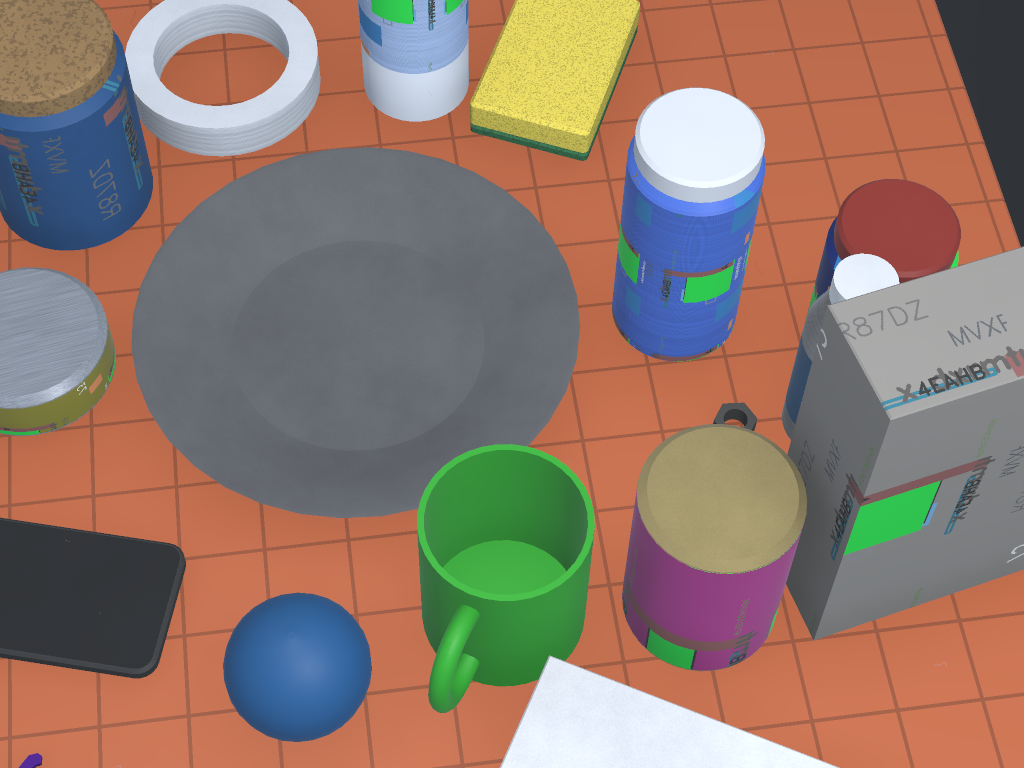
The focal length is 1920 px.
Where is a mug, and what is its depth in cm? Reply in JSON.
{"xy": [502, 548], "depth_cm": 93.4}
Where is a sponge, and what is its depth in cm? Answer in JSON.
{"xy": [554, 73], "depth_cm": 107.1}
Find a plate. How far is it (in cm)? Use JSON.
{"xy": [353, 329], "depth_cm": 100.1}
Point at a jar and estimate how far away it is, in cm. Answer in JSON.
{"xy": [687, 222], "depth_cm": 89.2}
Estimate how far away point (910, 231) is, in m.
0.92
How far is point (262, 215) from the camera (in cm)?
102.8
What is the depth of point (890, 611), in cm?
91.8
